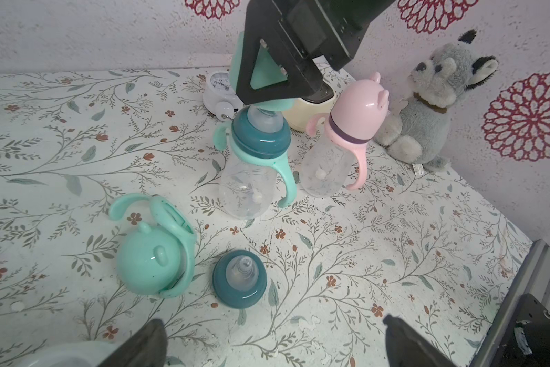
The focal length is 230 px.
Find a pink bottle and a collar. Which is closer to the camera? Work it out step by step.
Pink bottle: at (356, 116), depth ~ 29.3 cm
Collar: at (434, 108), depth ~ 48.2 cm
Compare the depths: 29.3 < 48.2
Answer: pink bottle
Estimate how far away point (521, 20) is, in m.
0.449
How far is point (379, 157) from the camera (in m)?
0.532
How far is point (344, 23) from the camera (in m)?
0.148
